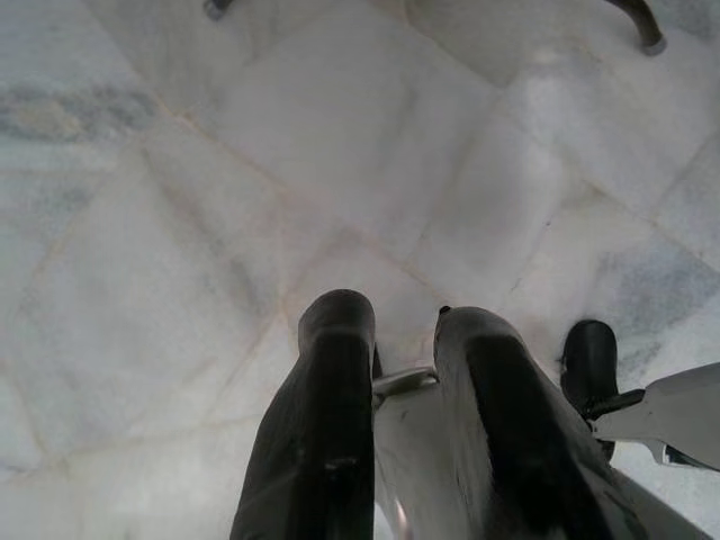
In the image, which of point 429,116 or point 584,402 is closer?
point 584,402

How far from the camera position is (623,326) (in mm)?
626

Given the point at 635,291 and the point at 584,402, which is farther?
the point at 635,291

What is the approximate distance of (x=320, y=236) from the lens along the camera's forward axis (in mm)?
622

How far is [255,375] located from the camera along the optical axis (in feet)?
2.02

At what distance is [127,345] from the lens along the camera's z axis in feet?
2.02

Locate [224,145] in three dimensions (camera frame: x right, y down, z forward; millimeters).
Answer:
(-192, -172, 625)

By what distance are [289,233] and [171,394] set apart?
0.893 ft

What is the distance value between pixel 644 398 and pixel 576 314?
186mm

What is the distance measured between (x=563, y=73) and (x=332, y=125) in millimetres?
336

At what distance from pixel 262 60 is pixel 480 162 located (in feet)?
1.10

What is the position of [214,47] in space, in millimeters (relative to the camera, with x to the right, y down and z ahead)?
(-208, -311, 629)

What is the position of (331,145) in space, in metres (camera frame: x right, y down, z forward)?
(-0.044, -0.172, 0.626)

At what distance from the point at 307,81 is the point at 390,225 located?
233 mm

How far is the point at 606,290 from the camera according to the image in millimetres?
627

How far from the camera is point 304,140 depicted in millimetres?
626

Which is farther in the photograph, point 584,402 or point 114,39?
point 114,39

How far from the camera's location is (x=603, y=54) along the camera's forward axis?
2.095ft

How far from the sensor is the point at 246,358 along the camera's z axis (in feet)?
2.02

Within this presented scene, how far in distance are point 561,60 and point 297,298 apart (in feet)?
1.65

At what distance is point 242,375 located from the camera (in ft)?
2.02
